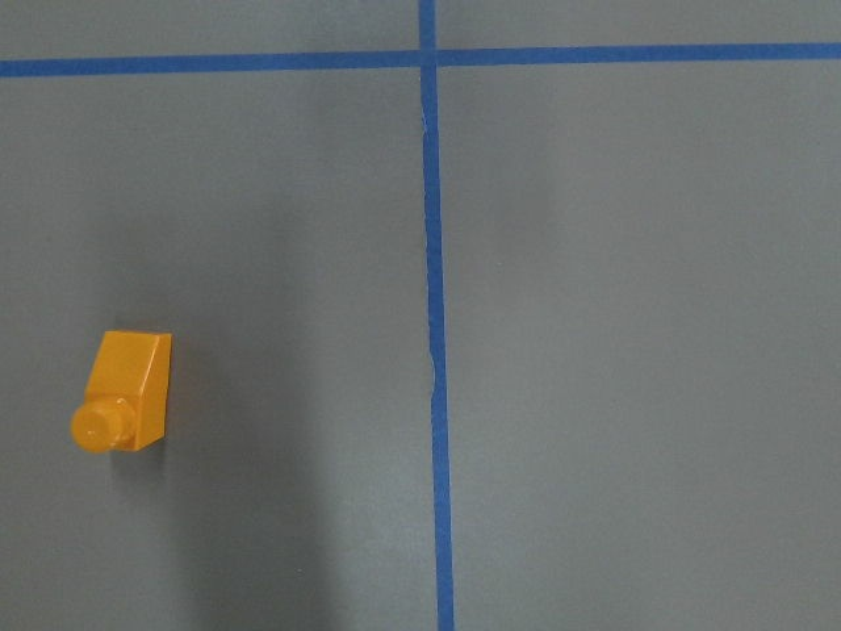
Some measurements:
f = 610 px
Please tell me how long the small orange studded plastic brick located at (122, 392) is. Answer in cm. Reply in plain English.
Physically, the small orange studded plastic brick located at (122, 392) is about 6.6 centimetres in length.
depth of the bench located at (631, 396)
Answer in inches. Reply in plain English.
In this image, the depth of the bench located at (631, 396) is roughly 14.8 inches.
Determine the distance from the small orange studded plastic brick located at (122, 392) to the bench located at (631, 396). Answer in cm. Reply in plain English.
Going straight from the small orange studded plastic brick located at (122, 392) to the bench located at (631, 396) covers 29.7 centimetres.
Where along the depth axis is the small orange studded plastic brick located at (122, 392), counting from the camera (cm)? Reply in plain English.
The z-distance from the camera to the small orange studded plastic brick located at (122, 392) is 33.2 centimetres.
